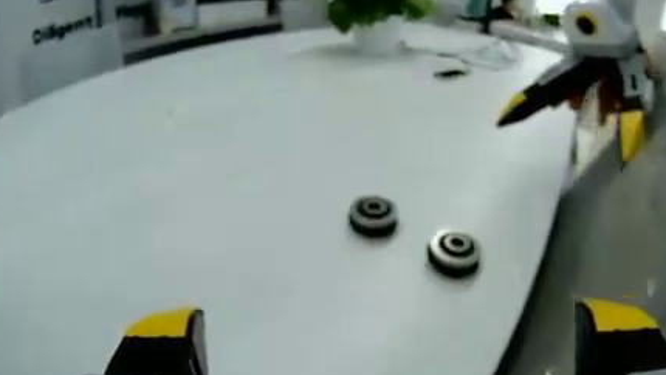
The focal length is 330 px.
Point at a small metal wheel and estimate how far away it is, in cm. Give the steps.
Position in the image: (372, 217)
Opposite edges: (349, 216), (397, 216)
Size in the image = 397 − 349 = 48 px
True size ≈ 4.1 cm
Depth = focal length × true size ÷ size in the image = 330 × 4.1 ÷ 48 = 28.2 cm
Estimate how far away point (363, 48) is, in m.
0.962
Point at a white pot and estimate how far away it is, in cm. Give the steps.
Position in the image: (380, 41)
Opposite edges: (357, 45), (402, 33)
Size in the image = √((402 − 357)² + (45 − 33)²) = 47 px
True size ≈ 14.1 cm
Depth = focal length × true size ÷ size in the image = 330 × 14.1 ÷ 47 = 99.0 cm
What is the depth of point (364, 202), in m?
0.288
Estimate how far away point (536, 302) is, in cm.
24.8
